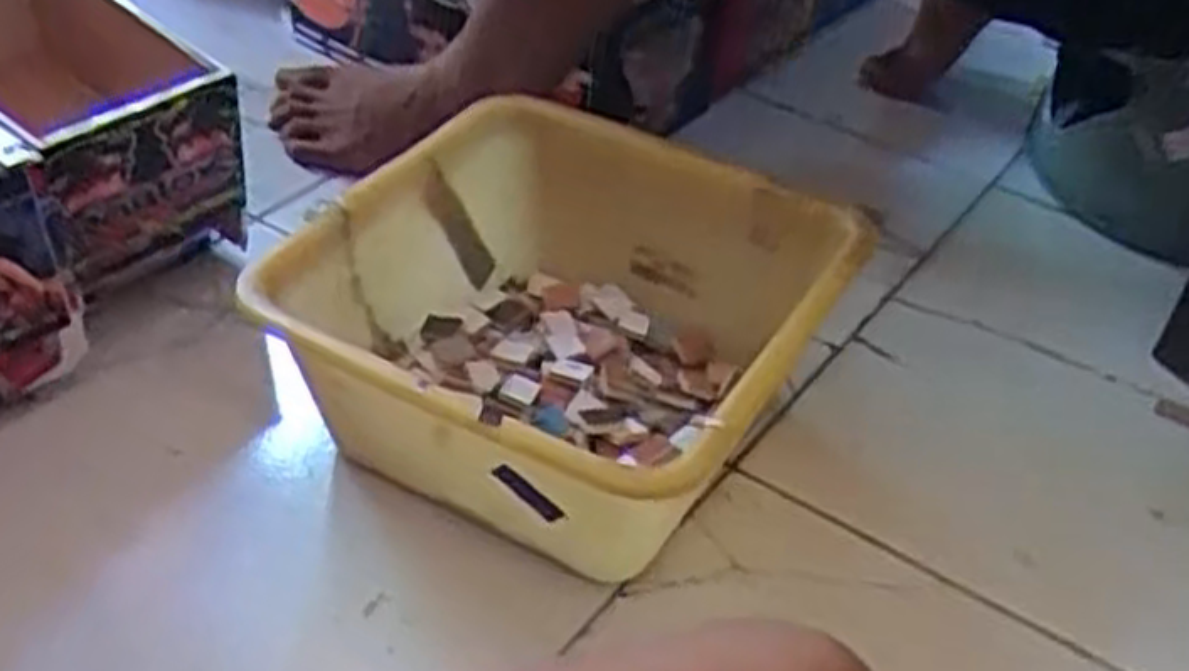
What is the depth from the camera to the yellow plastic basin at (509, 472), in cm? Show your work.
Opposite edges: (306, 221), (744, 441)
Actual span across the line of sight ≈ 27.9 cm
Span in the image = √((744 − 306)² + (441 − 221)²) = 490 px
Focal length ≈ 1280 px
Depth = focal length × actual span / span in the image = 1280 × 27.9 / 490 = 72.9 cm
